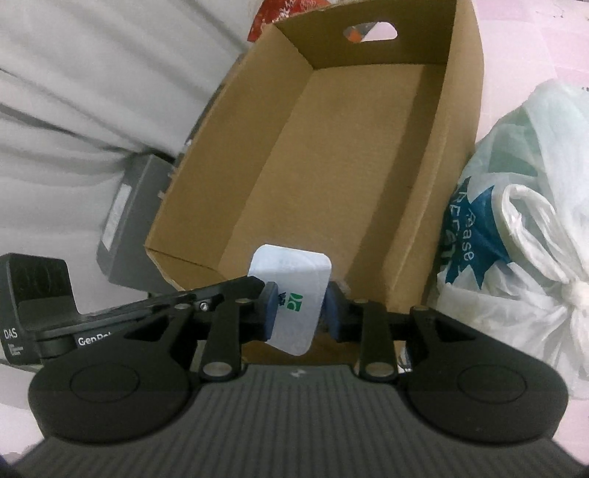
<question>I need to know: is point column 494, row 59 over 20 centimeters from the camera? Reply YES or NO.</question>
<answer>YES</answer>
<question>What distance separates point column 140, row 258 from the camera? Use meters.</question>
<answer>The camera is 1.185 meters from point column 140, row 258.</answer>
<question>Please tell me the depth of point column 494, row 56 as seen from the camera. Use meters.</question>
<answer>0.278 meters from the camera.</answer>
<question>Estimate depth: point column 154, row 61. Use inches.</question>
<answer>Roughly 40.1 inches.</answer>
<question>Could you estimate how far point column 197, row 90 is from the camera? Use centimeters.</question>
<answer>About 123.5 centimeters from the camera.</answer>
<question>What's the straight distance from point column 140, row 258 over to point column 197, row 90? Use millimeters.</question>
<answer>I get 904 millimeters.</answer>
